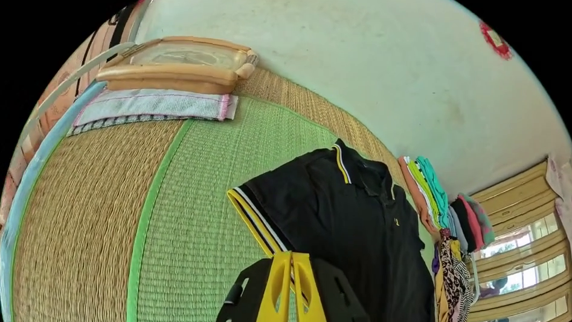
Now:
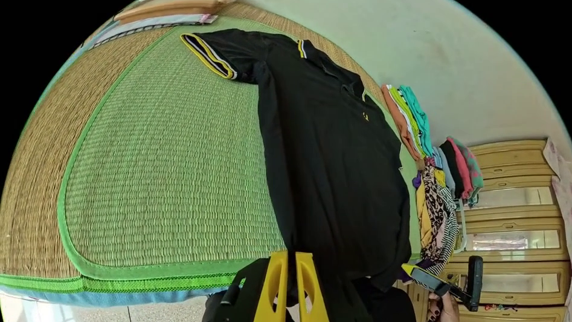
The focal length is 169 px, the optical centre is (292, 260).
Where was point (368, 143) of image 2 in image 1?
[402, 269]
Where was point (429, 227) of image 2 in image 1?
[446, 309]
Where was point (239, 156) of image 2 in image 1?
out of view
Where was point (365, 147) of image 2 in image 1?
[400, 279]
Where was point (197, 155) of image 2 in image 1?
out of view
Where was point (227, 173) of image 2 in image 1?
out of view
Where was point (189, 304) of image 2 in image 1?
out of view
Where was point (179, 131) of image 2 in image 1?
out of view
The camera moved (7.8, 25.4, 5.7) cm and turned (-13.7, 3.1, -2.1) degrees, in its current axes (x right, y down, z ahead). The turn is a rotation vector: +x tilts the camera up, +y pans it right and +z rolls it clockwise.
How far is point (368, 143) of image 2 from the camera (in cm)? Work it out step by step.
Match in image 1: (402, 269)
Lens distortion: too large to triangulate
Depth by eye ≈ 37.2 cm
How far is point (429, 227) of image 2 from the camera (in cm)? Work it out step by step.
Match in image 1: (446, 309)
Lens distortion: too large to triangulate
Depth by eye ≈ 59.4 cm
